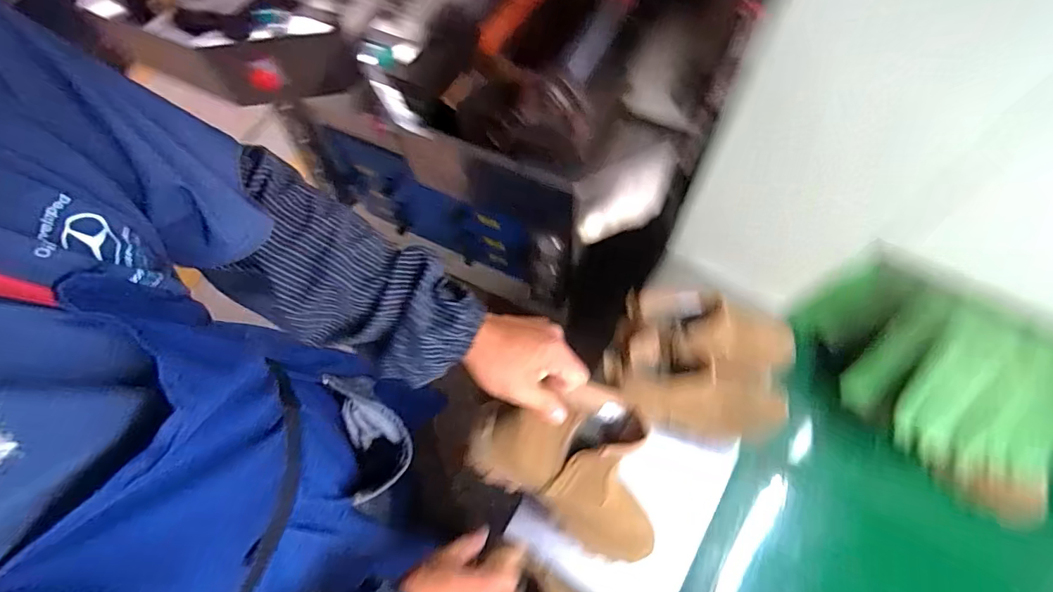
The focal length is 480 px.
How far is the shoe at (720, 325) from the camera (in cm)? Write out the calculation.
Opposite edges: (628, 334), (793, 335)
True size across the line of sight ≈ 23.1 cm
Apparent size = √((793 - 628)² + (335 - 334)²) = 165 px
Depth = focal length · true size / apparent size = 480 · 23.1 / 165 = 67.2 cm
